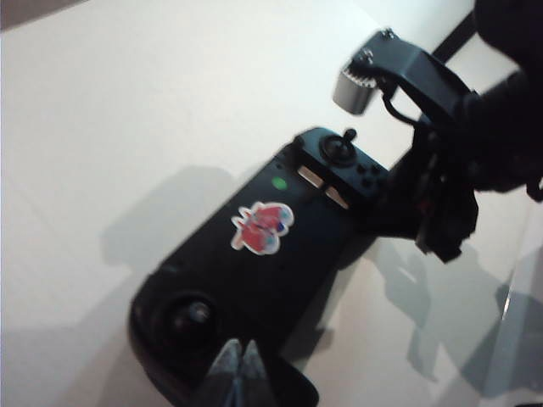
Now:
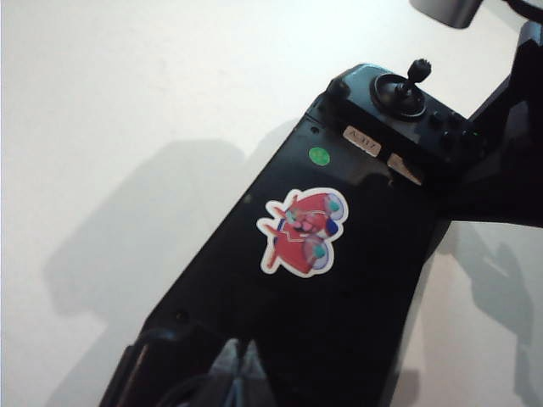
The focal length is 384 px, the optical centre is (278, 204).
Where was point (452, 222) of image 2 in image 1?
[377, 239]
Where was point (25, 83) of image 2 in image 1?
[95, 121]
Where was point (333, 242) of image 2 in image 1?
[279, 237]
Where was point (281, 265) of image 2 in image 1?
[244, 245]
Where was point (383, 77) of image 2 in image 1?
[328, 137]
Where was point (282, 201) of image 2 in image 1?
[249, 208]
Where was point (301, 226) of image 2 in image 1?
[260, 224]
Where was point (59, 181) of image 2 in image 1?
[112, 184]
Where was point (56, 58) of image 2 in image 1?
[115, 106]
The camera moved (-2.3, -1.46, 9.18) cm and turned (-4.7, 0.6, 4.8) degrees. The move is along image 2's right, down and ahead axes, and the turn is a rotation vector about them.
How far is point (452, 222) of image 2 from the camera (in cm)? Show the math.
Same point in image 1: (377, 239)
Lens distortion: small
With the camera's turn undone = (377, 239) rotated by (4.7, -0.6, -4.8) degrees = (374, 199)
Disparity in x = 374 - 452 = -78 px
Pixels from centre = 374 - 278 = 96 px
Depth = (focal length * move right - pixels from centre * move ahead) / disparity = (384 * (-2.3) - 96 * 9.18) / (-78) = (-883.2 - 881.28) / (-78) = -1764.48 / (-78) = 22.6 cm
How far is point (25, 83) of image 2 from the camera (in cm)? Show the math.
Same point in image 1: (95, 121)
Lens distortion: small
With the camera's turn undone = (95, 121) rotated by (4.7, -0.6, -4.8) degrees = (79, 103)
Disparity in x = 79 - 25 = 54 px
Pixels from centre = 79 - 278 = -199 px
Depth = (focal length * move right - pixels from centre * move ahead) / disparity = (384 * (-2.3) - (-199) * 9.18) / 54 = (-883.2 - (-1826.82)) / 54 = 943.62 / 54 = 17.5 cm
